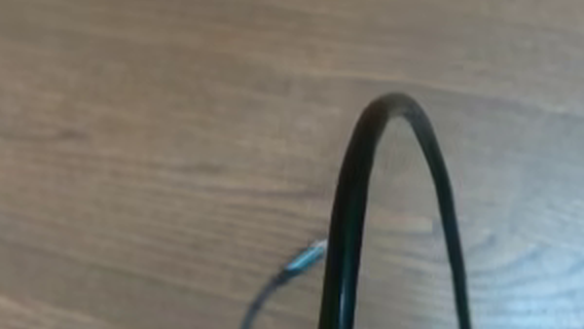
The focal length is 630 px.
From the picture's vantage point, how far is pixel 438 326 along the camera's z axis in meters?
0.391

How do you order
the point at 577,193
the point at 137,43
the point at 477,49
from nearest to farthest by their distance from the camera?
the point at 577,193, the point at 477,49, the point at 137,43

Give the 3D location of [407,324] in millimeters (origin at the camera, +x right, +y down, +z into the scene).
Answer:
(74, 101, 395)

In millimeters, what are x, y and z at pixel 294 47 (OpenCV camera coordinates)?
(3, -83, 453)

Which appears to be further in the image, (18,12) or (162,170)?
(18,12)

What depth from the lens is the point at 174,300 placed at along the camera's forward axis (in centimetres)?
42.8

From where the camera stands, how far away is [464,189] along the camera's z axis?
1.336 feet

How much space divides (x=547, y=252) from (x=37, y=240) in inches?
13.63

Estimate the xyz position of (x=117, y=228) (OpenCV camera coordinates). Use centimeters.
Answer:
(-11.9, 4.4, 44.8)

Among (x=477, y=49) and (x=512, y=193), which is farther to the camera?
(x=477, y=49)

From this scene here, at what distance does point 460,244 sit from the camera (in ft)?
1.311

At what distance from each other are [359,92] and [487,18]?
0.338 feet

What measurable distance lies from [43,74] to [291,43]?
189 millimetres

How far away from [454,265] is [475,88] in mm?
120

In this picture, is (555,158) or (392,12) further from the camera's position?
(392,12)

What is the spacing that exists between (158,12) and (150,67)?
0.043m

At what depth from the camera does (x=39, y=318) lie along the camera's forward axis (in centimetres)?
44.4

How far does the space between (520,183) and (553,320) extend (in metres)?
0.087

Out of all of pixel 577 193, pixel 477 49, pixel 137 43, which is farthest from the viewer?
pixel 137 43

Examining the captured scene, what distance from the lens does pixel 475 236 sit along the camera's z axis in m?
0.399

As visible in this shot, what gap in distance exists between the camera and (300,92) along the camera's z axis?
0.445m

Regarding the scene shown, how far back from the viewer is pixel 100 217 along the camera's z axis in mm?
453

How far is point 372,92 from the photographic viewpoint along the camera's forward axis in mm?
435
